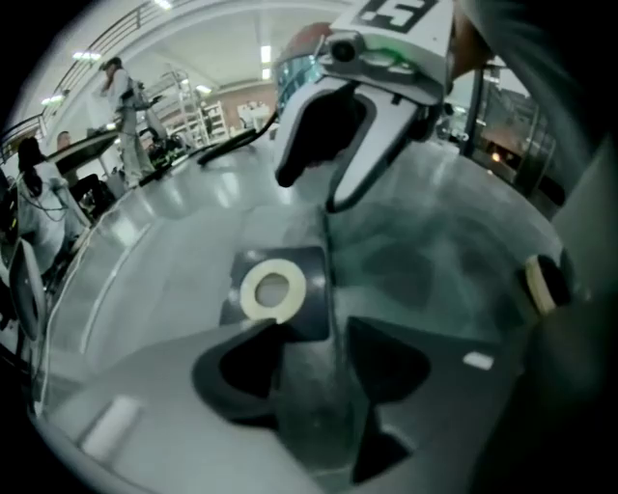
Q: Check: pixel (x=269, y=176) nearer than 200 mm to camera? True or false?
A: False.
Q: distance camera pixel (x=294, y=311)
A: Approximately 104 mm.
Q: What's the straight distance from pixel (x=269, y=176) over to pixel (x=289, y=138)?
A: About 301 mm apart.
